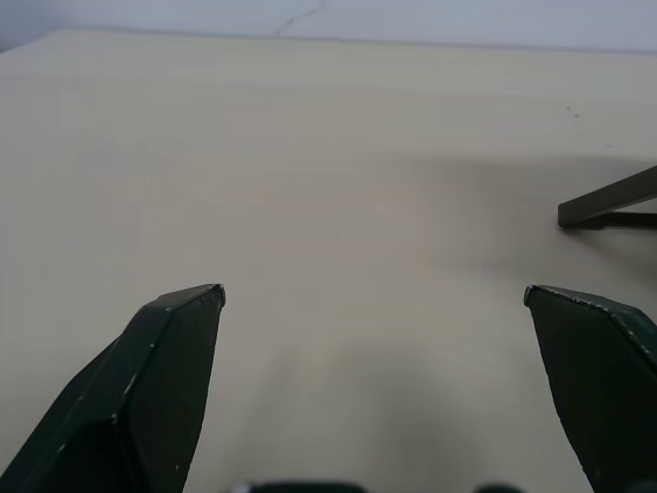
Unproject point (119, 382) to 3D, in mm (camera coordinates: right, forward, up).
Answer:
(-28, 62, -19)

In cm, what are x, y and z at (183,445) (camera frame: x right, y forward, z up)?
(-2.5, 7.8, -3.4)

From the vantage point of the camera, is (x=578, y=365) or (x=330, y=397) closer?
(x=578, y=365)

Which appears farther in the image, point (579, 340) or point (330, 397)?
point (330, 397)

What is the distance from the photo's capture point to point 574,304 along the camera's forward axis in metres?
0.084

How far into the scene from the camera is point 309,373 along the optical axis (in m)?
0.129

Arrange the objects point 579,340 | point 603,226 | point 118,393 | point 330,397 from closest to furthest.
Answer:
point 118,393 → point 579,340 → point 330,397 → point 603,226

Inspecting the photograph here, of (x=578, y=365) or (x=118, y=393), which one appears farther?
(x=578, y=365)

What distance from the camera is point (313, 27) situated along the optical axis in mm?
526

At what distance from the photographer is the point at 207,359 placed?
9.3 cm

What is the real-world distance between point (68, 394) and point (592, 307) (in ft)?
0.275

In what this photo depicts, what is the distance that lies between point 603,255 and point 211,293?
0.178 m

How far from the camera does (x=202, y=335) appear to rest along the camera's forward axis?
89mm

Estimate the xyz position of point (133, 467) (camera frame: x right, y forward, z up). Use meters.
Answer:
(-0.027, 0.062, -0.030)

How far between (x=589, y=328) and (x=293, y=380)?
3.03 inches

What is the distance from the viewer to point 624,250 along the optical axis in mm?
202

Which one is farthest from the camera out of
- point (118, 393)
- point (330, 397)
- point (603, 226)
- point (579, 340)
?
point (603, 226)

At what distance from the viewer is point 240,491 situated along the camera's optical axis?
0.052m

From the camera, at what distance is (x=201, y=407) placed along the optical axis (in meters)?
0.089

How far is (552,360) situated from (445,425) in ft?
0.104

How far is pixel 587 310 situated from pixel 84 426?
0.080 m

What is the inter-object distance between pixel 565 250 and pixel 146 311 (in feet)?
0.608

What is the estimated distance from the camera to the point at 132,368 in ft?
0.208
